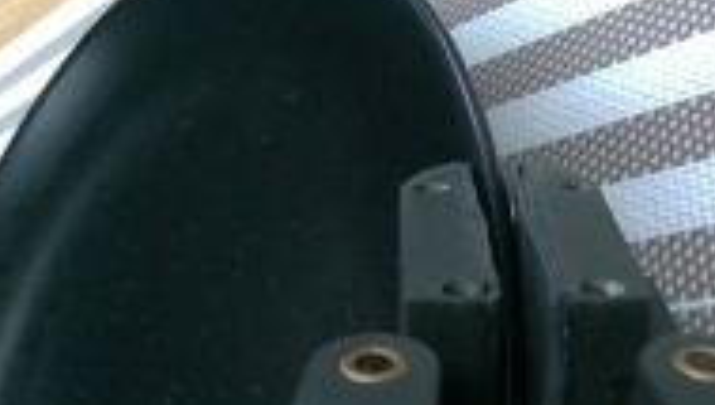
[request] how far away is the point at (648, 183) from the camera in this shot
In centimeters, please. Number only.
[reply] 13.6
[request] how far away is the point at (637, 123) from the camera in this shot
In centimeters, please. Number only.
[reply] 14.1
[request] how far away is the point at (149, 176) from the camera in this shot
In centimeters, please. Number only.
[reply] 21.9
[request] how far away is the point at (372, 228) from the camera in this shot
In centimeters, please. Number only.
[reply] 15.1
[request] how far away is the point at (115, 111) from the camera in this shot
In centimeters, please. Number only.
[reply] 23.0
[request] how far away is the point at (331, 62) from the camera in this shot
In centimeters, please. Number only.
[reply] 17.1
